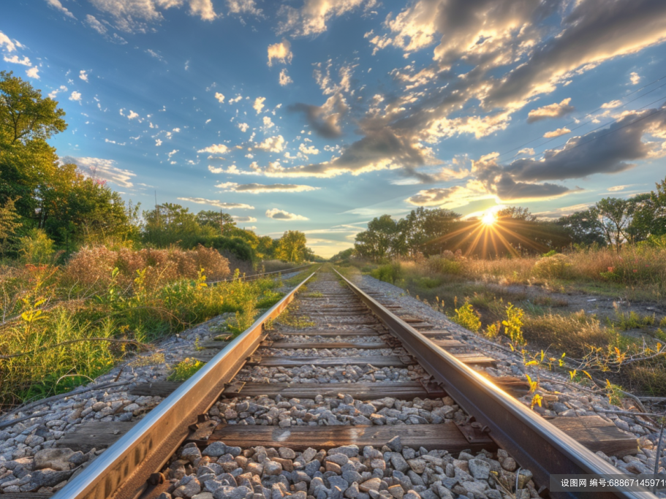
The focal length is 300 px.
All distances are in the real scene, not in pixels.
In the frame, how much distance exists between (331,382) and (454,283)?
9.36 m

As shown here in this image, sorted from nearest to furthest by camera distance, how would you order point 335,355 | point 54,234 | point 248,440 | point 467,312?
point 248,440 → point 335,355 → point 467,312 → point 54,234

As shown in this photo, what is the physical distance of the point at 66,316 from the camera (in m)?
3.77

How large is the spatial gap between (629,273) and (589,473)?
969 centimetres

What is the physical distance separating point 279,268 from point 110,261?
22.0m

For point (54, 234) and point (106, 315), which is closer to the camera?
point (106, 315)

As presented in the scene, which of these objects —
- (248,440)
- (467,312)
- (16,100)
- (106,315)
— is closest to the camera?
(248,440)

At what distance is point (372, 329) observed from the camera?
4.44 meters

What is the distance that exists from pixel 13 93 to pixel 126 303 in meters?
29.2

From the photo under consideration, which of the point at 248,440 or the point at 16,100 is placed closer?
the point at 248,440

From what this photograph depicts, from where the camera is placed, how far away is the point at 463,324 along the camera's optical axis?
16.6ft

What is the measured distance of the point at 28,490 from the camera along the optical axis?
1.35m

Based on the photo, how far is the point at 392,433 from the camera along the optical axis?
1.73 metres

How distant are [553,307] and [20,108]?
34468mm

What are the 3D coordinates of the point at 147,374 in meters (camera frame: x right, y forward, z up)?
(-1.67, 2.72, -1.13)

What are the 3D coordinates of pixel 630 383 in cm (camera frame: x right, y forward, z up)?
(292, 290, -132)

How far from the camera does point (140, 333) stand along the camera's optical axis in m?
4.02

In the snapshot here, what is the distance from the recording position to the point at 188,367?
8.55 ft

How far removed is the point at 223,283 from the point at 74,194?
16128 millimetres

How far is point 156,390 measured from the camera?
2.30 meters

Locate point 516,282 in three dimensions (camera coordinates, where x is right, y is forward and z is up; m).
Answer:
(6.13, 9.93, -1.11)

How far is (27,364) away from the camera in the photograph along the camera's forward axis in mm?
2598

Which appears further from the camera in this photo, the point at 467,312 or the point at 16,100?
the point at 16,100
